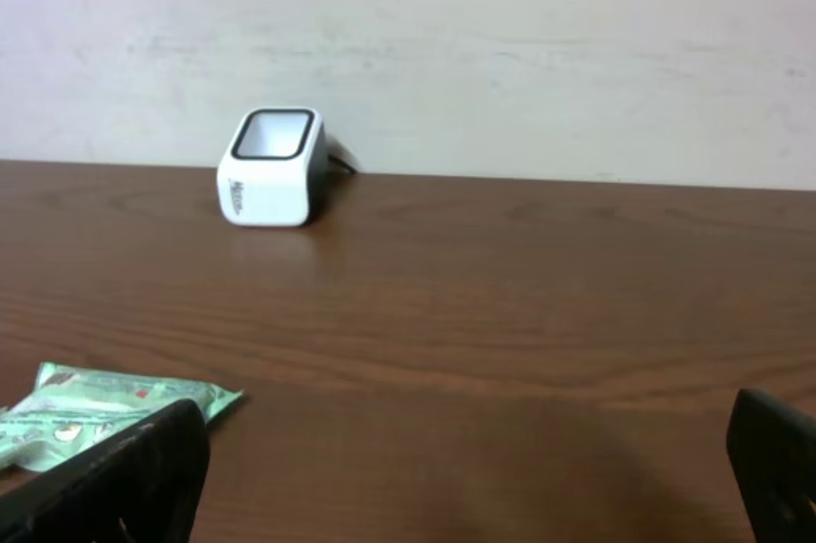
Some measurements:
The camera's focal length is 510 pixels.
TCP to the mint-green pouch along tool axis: 0.143m
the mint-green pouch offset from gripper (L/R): 0.204m to the left
